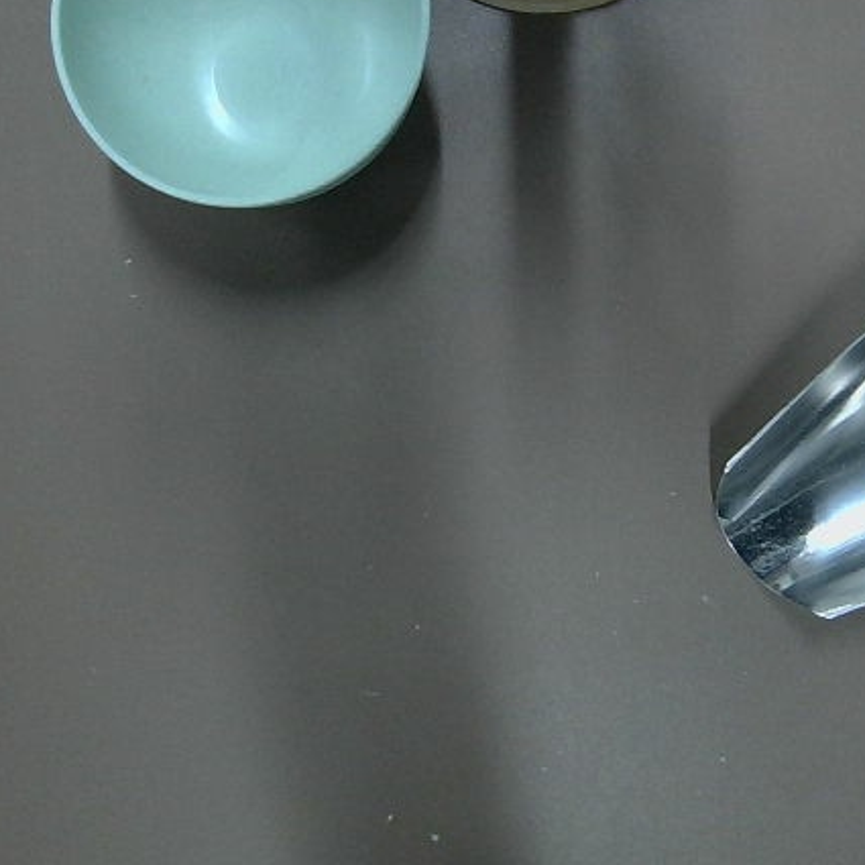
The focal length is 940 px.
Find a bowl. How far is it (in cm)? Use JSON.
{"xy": [243, 29], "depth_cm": 37.8}
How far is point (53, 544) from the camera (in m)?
0.38
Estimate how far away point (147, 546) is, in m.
0.38
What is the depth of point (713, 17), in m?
0.38
